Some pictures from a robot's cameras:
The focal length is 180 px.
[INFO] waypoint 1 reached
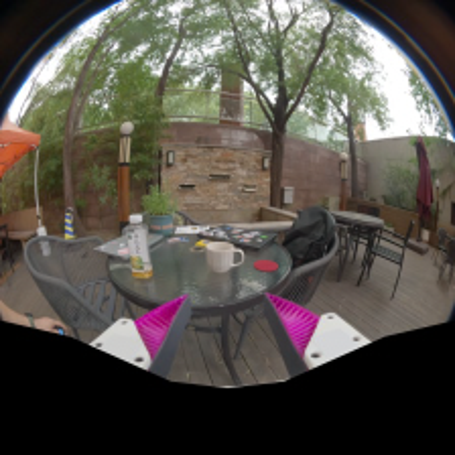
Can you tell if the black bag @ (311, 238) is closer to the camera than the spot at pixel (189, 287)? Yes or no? no
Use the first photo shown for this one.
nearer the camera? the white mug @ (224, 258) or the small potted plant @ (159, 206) the white mug
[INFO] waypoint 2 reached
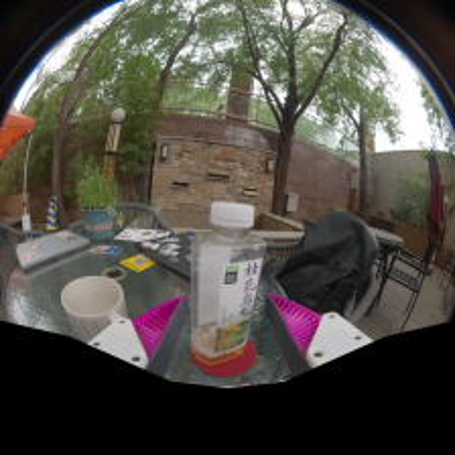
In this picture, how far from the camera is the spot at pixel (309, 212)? approximately 429.7cm
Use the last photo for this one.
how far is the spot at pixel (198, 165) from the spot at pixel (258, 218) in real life approximately 172.3cm
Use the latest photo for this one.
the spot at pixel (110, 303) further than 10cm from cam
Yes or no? yes
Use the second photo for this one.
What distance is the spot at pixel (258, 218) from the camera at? approximately 388.1cm
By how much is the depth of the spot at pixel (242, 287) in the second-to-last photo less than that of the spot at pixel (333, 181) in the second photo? 388.1cm
